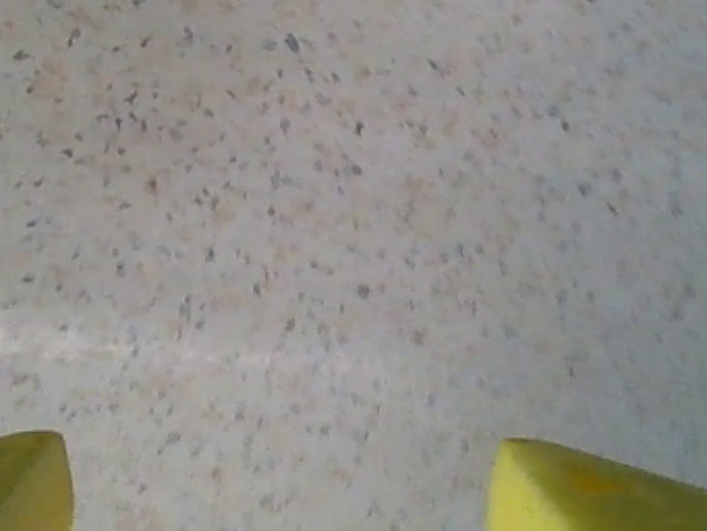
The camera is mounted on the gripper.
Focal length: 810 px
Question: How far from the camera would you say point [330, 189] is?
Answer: Approx. 22 cm

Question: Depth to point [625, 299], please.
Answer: Approx. 26 cm

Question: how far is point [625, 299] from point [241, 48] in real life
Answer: Approx. 14 cm

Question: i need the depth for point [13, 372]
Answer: Approx. 22 cm

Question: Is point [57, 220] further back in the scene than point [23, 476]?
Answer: Yes

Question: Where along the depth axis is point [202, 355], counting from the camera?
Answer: Approx. 23 cm

